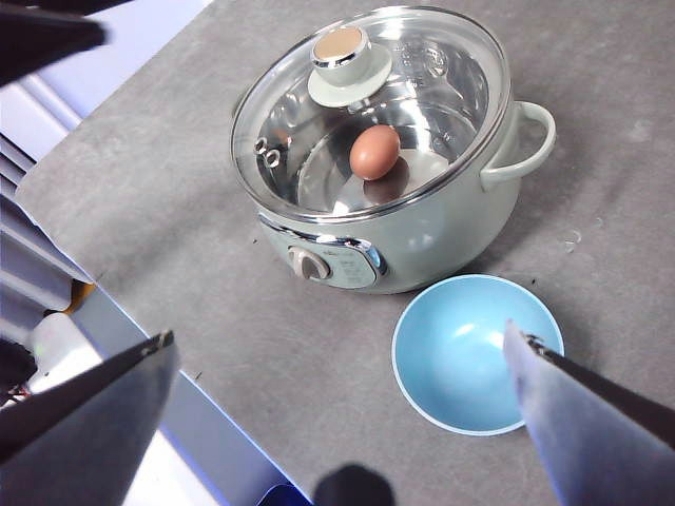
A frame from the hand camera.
Sweeping your gaze down the frame from its upper edge, which would you notice first, the lid or the brown egg at x=373, y=155?
A: the lid
B: the brown egg
A: the lid
If you spun the picture half a turn, which of the lid or the brown egg at x=373, y=155 would sit lower in the frame?
A: the brown egg
B: the lid
B: the lid
If the gripper is at the image centre, which way, left or right, must it move in the image to reach the blue plate at x=450, y=371?
A: right
B: left
A: right
